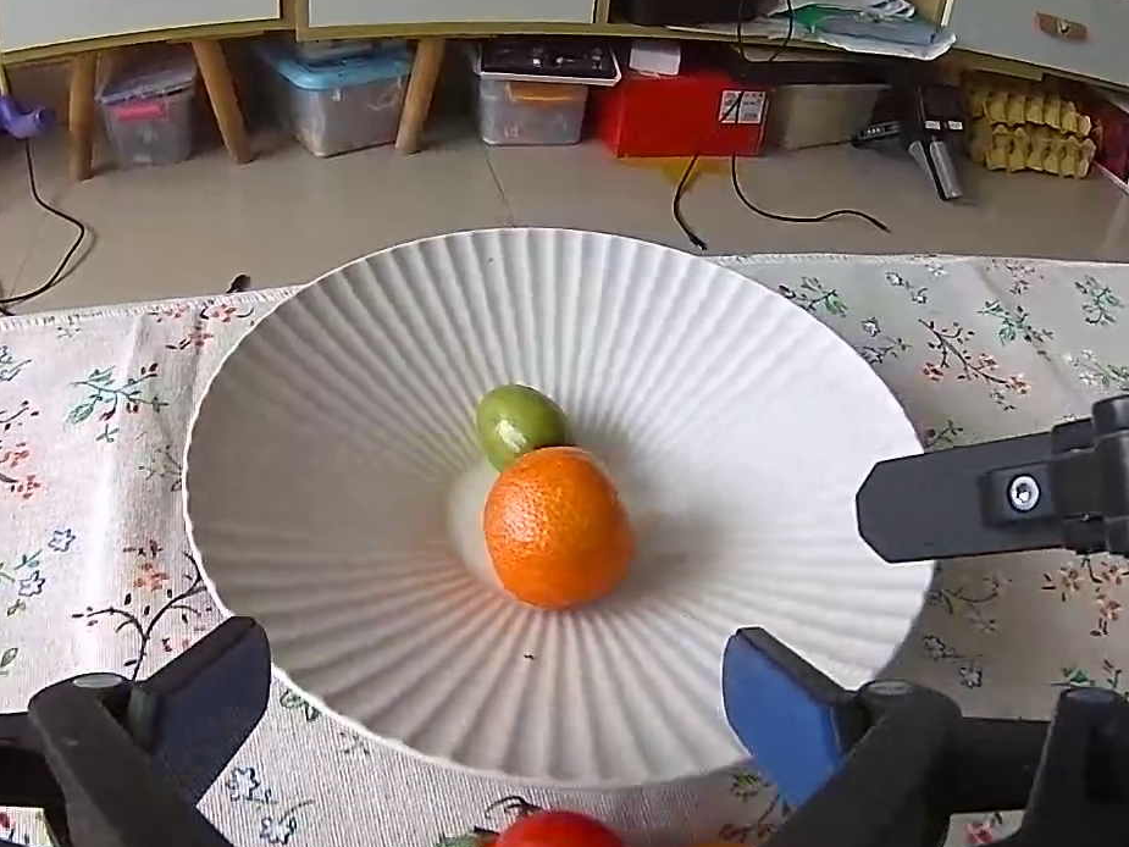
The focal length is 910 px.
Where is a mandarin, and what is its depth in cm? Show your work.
Pixel: (554, 516)
Edge pixels: (523, 456), (586, 602)
Size in pixels = √((586 - 523)² + (602 - 456)²) = 159 px
True size ≈ 4.0 cm
Depth = focal length × true size / size in pixels = 910 × 4.0 / 159 = 22.9 cm
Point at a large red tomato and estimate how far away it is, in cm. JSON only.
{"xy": [547, 846], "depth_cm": 16.9}
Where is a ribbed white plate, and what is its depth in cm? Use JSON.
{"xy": [337, 477], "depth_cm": 25.4}
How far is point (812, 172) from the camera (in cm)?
120.4
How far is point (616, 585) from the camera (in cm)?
23.2
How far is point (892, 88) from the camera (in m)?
1.208
